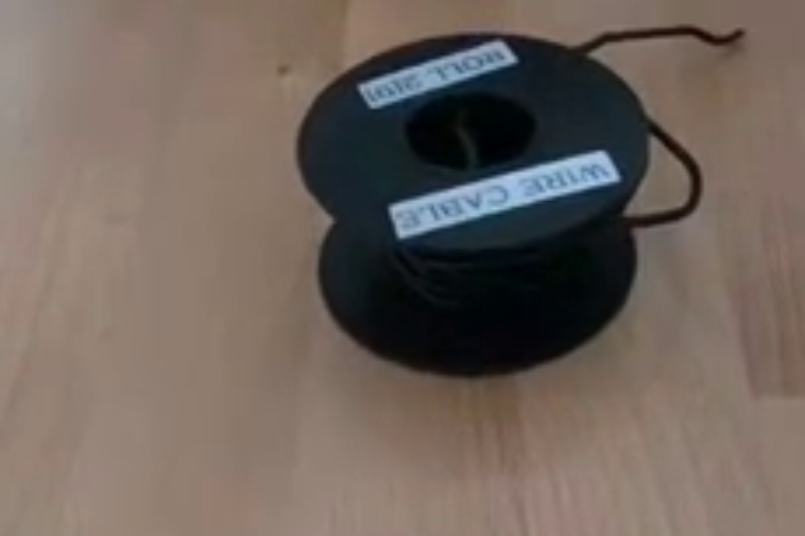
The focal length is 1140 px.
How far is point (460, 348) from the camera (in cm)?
22.7
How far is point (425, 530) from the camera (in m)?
0.202
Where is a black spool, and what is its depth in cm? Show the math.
Pixel: (477, 138)
Edges: (515, 37), (526, 367)
Apparent size = √((526 - 515)² + (367 - 37)²) = 330 px
Actual size ≈ 7.1 cm
Distance = focal length · actual size / apparent size = 1140 · 7.1 / 330 = 24.5 cm
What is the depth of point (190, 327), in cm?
24.1
